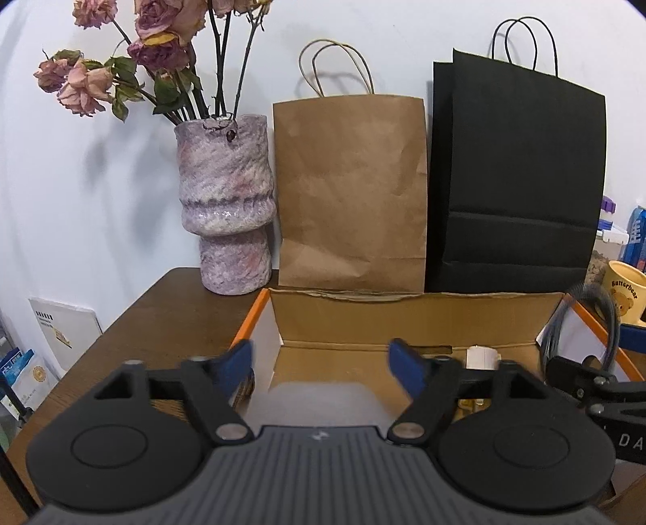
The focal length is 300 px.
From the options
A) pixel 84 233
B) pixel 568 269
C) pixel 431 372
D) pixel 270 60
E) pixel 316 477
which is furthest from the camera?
pixel 84 233

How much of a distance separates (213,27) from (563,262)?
52.2 cm

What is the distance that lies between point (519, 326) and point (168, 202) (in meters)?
0.562

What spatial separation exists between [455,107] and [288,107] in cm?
21.6

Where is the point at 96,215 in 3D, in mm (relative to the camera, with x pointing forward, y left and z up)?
(511, 486, 118)

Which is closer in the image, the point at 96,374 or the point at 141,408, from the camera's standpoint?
the point at 141,408

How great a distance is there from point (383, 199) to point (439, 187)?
0.074 m

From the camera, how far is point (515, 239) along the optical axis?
0.325 m

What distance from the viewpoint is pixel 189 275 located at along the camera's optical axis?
47.5 cm

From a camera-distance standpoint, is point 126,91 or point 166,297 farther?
point 166,297

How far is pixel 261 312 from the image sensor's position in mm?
255

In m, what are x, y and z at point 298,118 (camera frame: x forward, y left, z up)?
(0.365, 0.031, 0.202)

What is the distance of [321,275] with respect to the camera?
41.6 cm

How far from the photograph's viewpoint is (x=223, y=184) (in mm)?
331

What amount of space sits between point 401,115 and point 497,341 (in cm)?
29.5

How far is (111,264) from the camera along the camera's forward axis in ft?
1.833

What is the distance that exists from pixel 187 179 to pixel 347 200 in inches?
8.03

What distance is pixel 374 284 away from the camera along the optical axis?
1.317 feet

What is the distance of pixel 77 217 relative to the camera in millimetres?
518

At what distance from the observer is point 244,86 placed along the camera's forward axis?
1.270ft

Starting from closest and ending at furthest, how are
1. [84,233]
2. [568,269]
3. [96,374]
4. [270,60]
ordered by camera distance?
[96,374], [568,269], [270,60], [84,233]

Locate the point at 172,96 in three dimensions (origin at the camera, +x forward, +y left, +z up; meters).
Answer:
(0.294, 0.184, 0.214)

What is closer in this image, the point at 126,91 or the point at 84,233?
the point at 126,91
